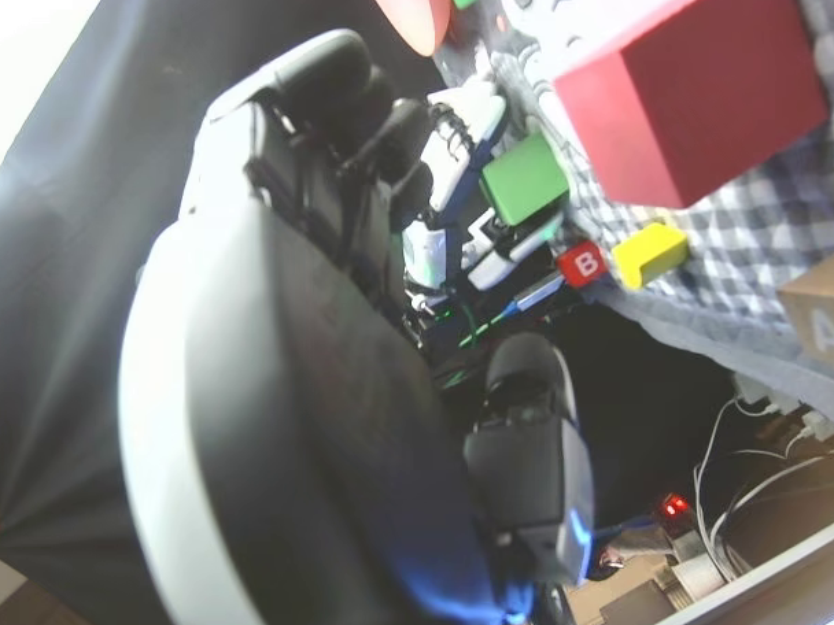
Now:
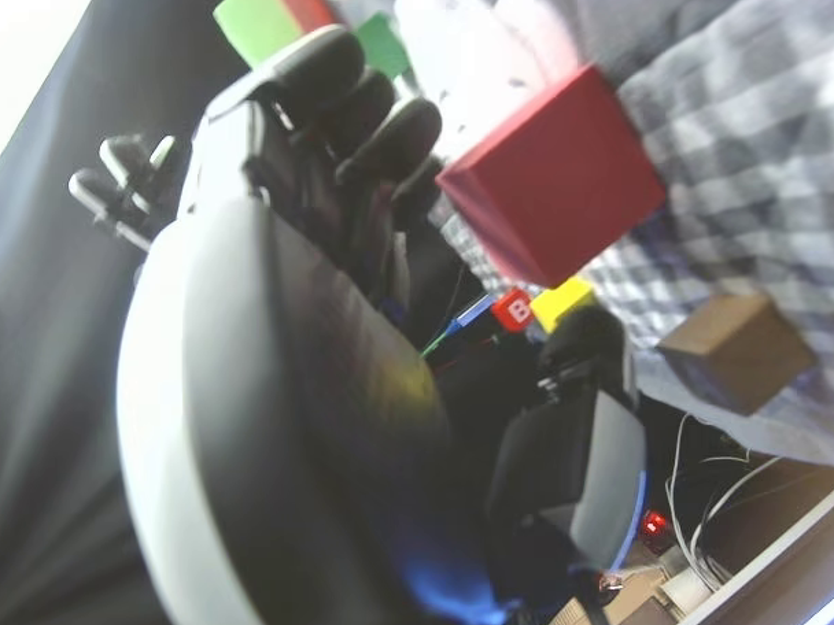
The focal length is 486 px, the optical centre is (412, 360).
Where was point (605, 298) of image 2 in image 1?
[702, 247]
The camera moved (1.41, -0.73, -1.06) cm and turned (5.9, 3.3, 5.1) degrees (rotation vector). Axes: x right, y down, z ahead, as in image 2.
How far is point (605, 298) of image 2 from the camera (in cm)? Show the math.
Same point in image 1: (702, 247)
Lens distortion: too large to triangulate
Depth ≈ 17.6 cm
